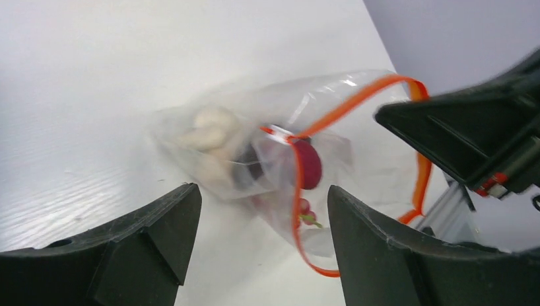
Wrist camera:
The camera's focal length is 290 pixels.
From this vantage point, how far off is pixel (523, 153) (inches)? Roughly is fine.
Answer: Approximately 7 in
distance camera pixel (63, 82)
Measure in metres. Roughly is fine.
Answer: Approximately 0.31 m
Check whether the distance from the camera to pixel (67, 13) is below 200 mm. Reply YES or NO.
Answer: NO
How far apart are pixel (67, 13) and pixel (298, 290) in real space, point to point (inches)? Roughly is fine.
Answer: Approximately 18 in
